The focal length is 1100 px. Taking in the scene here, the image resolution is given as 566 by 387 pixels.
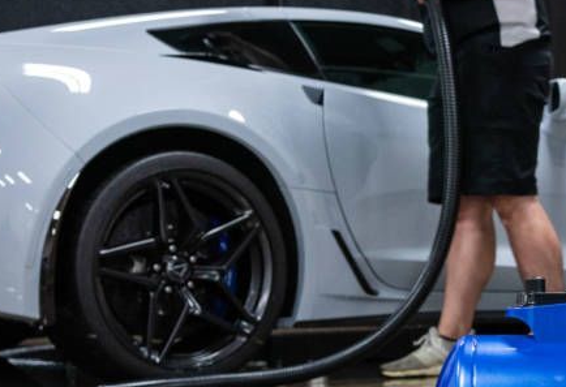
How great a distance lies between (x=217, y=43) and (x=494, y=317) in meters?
1.93

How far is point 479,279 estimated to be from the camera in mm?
3148

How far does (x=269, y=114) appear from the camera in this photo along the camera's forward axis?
318 cm

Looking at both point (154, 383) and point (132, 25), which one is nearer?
point (154, 383)

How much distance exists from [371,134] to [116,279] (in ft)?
2.99

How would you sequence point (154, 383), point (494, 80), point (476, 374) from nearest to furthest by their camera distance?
point (476, 374) → point (154, 383) → point (494, 80)

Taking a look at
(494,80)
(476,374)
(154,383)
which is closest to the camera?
(476,374)

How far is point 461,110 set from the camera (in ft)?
10.2

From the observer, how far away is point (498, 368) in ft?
3.54

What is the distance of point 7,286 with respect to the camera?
2.82m

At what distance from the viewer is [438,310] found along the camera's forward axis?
3513mm

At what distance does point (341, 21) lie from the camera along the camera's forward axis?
359 centimetres

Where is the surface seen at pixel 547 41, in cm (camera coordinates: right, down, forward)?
(78, -45, 322)

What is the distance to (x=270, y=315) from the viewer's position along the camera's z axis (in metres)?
3.13

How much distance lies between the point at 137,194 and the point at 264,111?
456 millimetres

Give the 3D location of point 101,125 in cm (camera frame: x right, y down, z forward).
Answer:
(-47, -18, 291)

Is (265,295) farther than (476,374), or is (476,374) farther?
(265,295)

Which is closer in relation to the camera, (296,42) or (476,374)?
(476,374)

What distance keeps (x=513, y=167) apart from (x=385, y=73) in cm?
71

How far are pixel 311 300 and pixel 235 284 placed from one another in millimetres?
227

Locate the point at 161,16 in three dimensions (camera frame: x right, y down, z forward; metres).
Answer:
(-0.35, -0.52, 3.24)

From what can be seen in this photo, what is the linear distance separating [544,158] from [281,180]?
41.0 inches

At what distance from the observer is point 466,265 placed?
3.13 metres
